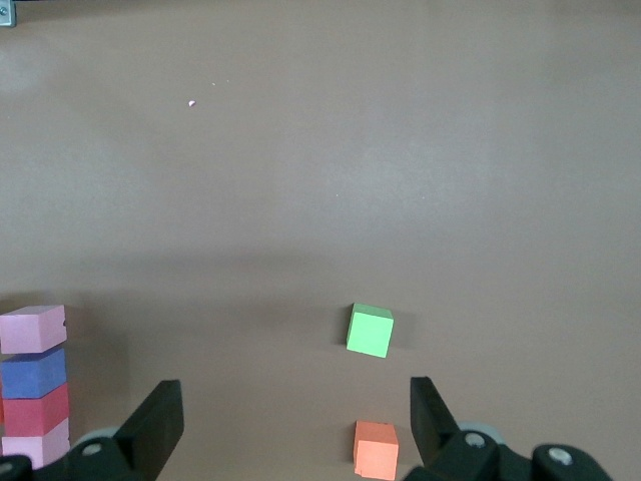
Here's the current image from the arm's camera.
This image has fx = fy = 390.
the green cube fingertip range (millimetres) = 428
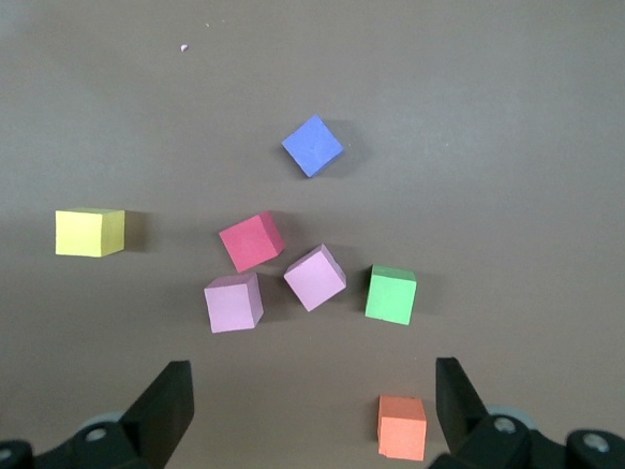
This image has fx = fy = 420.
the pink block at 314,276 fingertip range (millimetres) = 388
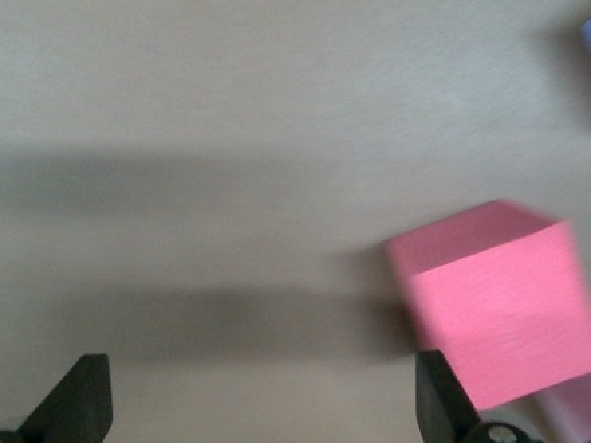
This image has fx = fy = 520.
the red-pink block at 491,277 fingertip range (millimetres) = 96
